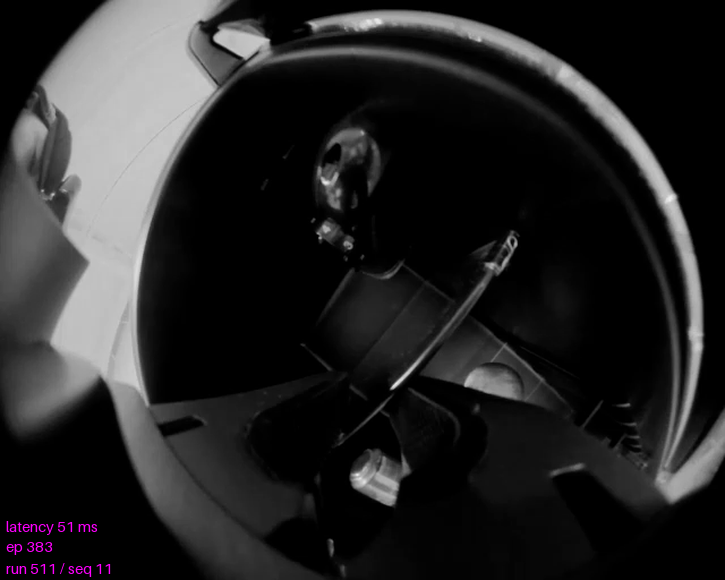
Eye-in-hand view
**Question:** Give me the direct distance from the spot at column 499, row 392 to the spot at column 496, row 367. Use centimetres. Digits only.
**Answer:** 3.3

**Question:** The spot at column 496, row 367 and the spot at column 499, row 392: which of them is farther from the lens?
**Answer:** spot at column 496, row 367

